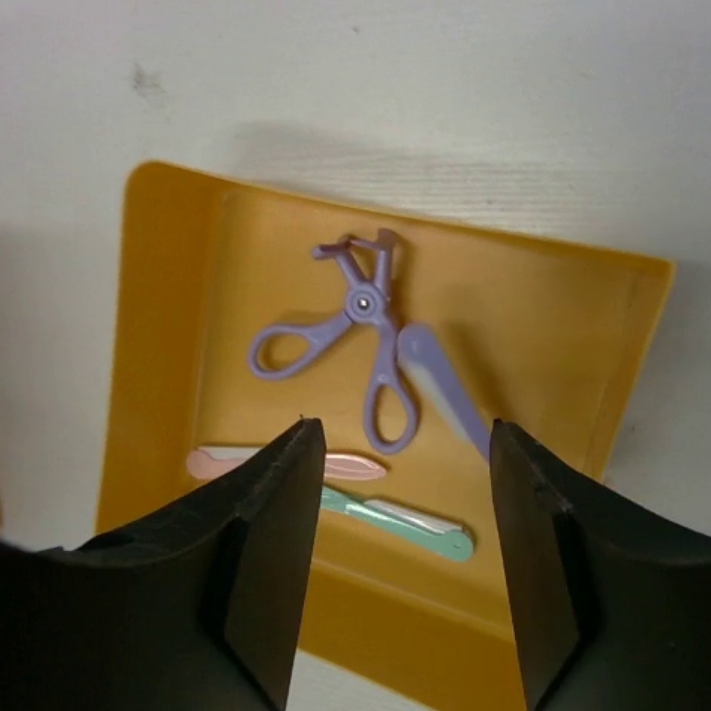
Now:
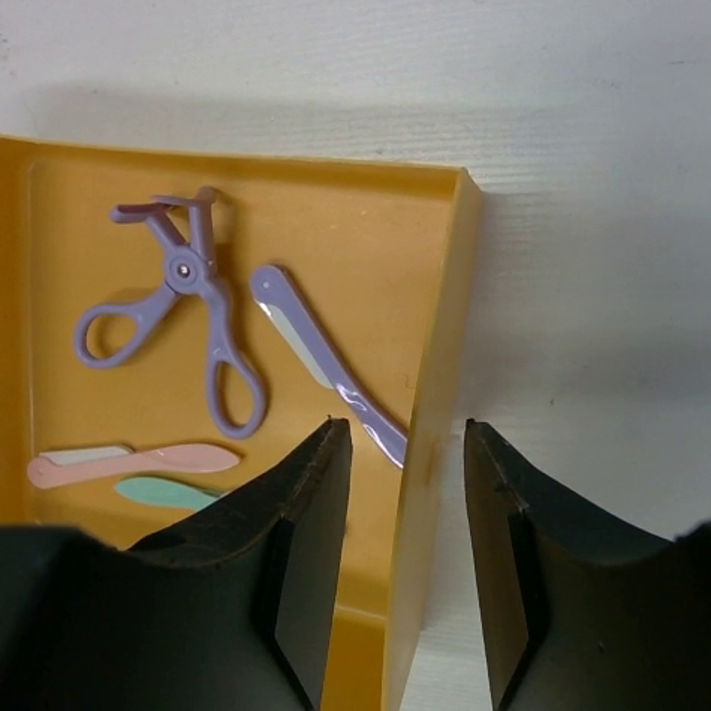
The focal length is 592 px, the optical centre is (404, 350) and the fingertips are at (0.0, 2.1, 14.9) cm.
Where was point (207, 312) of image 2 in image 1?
[377, 340]
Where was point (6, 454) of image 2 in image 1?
[169, 447]
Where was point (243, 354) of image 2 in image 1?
[402, 380]
